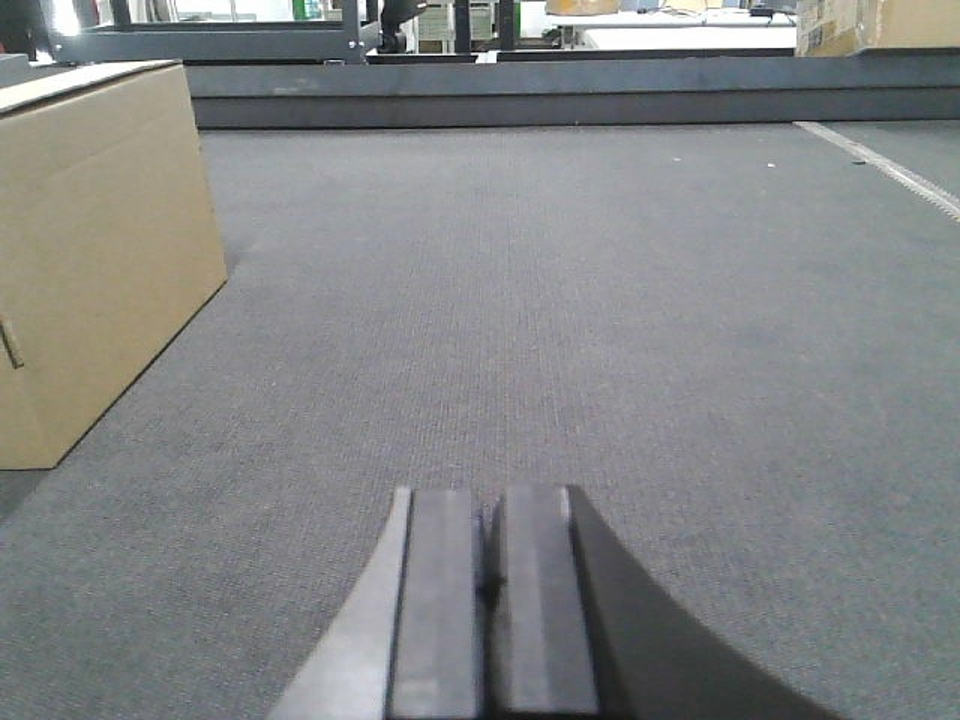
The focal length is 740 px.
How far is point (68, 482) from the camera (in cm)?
35.5
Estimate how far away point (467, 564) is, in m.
0.092
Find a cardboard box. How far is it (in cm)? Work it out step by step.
Pixel: (90, 242)
Edge pixels: (113, 80), (113, 402)
Apparent size = 402 - 80 = 322 px
Actual size ≈ 18.0 cm
Depth = focal length · actual size / apparent size = 740 · 18.0 / 322 = 41.4 cm
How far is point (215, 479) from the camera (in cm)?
35.2
